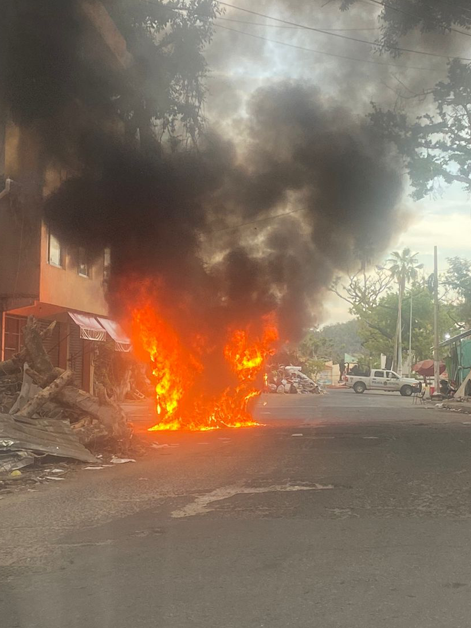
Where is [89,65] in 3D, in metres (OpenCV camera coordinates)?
(-3.20, -5.45, 19.79)

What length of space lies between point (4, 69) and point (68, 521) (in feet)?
48.6

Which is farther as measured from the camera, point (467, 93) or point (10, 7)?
point (467, 93)

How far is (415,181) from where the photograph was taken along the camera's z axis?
1475 inches

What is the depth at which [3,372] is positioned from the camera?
16.6 m

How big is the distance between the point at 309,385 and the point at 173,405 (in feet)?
123

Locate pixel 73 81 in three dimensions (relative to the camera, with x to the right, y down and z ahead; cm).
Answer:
(-354, -507, 1967)

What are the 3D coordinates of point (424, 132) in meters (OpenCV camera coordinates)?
(7.67, -7.39, 36.32)

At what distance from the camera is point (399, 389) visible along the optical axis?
5701 cm

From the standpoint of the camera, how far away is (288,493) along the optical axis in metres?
9.14

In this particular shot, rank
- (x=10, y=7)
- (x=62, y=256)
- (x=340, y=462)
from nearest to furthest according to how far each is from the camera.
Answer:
(x=340, y=462) < (x=10, y=7) < (x=62, y=256)

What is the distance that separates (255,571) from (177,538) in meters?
1.32

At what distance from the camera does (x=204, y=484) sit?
401 inches

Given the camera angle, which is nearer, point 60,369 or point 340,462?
point 340,462

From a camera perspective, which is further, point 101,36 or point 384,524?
point 101,36

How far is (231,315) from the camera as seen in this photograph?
20965 millimetres

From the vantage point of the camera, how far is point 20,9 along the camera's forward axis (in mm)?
18638

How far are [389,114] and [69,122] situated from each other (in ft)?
55.5

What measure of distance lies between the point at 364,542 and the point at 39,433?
23.1ft

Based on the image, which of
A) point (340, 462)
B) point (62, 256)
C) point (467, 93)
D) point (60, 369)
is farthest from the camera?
point (467, 93)

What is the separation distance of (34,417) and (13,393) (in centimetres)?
200

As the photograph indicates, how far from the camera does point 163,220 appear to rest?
68.3 ft

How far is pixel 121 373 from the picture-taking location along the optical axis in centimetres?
3469
